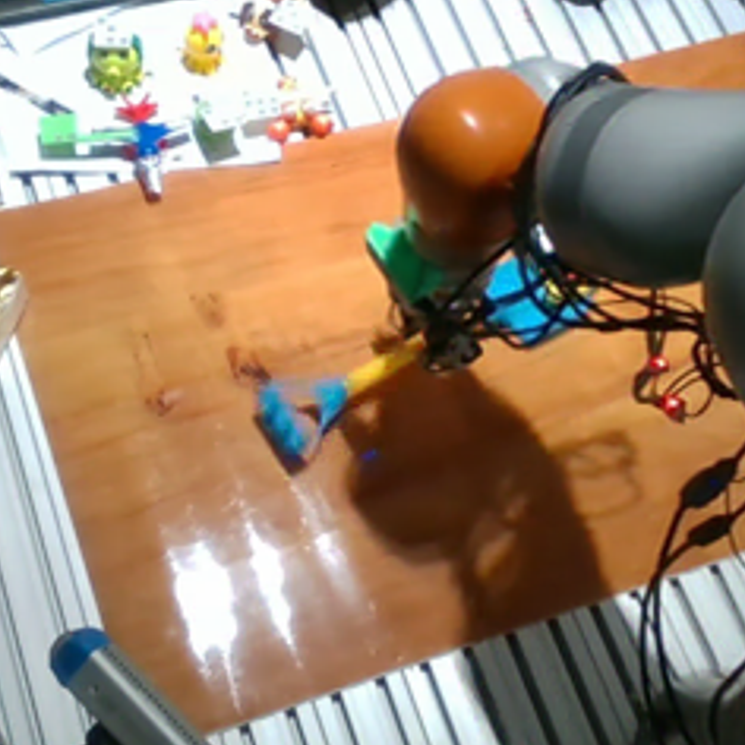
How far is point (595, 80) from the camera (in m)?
1.084
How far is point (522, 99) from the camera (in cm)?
108.3
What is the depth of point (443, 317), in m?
1.324
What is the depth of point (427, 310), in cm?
131.9
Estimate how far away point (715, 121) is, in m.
0.889
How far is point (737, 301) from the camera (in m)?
0.767
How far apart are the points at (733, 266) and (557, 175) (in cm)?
21.1
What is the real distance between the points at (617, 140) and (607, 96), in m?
0.056
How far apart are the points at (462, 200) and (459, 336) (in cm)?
30.2
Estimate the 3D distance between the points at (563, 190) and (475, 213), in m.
0.148
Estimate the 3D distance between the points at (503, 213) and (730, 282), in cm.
34.5
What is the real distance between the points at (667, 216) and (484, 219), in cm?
22.5
